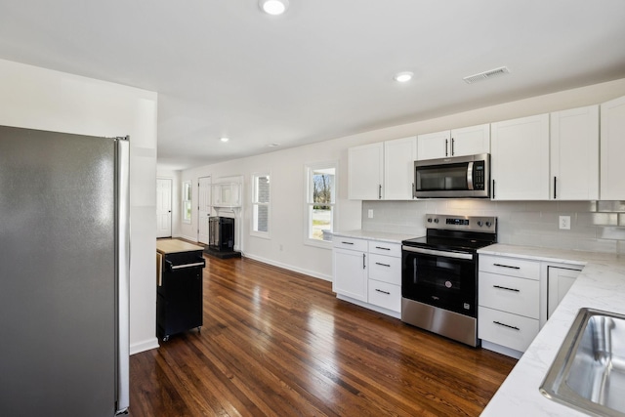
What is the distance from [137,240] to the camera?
2.68m

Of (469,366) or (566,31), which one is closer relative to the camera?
(566,31)

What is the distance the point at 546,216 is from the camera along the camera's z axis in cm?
283

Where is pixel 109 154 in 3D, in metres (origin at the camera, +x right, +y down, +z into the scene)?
(-0.99, -0.26, 1.48)

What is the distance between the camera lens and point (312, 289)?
450cm

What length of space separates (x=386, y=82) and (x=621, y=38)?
1.46 metres

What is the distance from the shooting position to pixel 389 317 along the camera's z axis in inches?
136

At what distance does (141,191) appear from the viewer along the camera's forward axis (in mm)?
2701

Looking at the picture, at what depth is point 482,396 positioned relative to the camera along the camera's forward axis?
2062mm

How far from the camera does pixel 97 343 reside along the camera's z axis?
1.46 m

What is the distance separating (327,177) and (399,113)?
1.88 meters

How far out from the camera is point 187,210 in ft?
32.6

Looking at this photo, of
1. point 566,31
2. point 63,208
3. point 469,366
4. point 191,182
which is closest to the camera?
point 63,208

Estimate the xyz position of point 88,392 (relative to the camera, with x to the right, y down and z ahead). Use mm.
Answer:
(-1084, 888, 1455)

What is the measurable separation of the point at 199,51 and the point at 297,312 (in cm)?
284

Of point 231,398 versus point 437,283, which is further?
point 437,283

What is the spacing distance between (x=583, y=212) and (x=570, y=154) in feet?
1.87

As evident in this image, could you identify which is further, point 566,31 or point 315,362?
point 315,362

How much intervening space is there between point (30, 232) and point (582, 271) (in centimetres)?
300

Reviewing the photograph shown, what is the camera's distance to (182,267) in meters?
2.92

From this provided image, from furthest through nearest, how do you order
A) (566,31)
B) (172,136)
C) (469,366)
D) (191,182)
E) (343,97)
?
(191,182) > (172,136) > (343,97) > (469,366) > (566,31)

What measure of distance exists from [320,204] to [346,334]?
8.26ft

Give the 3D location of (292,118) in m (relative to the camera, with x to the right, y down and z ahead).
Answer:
(-0.24, -1.09, 3.64)
